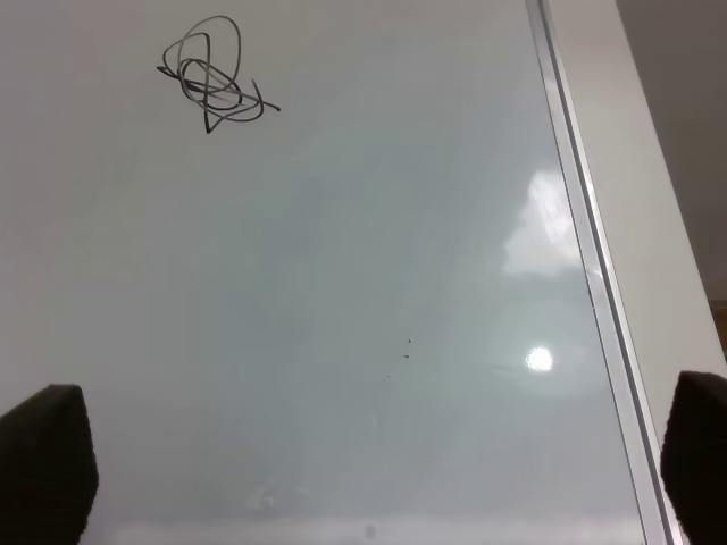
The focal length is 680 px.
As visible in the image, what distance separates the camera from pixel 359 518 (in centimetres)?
34.8

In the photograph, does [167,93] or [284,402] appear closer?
[284,402]

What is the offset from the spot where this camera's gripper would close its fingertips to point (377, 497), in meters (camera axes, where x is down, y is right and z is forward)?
(0.083, 0.004, 0.234)

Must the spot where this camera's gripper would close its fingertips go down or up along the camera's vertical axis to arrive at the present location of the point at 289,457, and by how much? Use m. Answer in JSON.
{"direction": "down", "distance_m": 0.064}

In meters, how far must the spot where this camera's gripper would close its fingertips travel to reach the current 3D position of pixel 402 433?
0.260

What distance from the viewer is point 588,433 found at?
38.1cm

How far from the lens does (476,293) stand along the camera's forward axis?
0.421 m

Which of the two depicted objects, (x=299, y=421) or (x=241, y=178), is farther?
(x=241, y=178)

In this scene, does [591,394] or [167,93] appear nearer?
[591,394]

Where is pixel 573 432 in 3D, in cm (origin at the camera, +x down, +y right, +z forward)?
(8.6, 11.7, 38.0)

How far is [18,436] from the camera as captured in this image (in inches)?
3.74

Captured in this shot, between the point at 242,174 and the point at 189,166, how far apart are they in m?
0.035

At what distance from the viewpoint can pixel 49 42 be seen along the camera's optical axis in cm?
50.5

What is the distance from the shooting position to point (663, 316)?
0.423 meters

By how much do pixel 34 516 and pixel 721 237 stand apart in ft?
3.022

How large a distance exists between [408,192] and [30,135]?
0.830 ft

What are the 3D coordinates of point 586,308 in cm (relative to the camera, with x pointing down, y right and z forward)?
(1.9, 13.9, 42.3)

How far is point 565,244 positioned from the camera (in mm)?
445

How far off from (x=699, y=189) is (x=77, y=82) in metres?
0.669

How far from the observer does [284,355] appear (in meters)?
0.392

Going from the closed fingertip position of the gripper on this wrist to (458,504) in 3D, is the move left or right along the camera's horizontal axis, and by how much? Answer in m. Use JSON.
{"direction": "right", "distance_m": 0.045}

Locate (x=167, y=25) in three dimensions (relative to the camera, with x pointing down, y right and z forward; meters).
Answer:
(-0.190, -0.146, 0.521)

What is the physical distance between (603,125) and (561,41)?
91mm

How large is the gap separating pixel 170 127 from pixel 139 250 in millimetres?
99

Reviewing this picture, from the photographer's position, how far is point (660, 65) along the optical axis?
26.30 inches
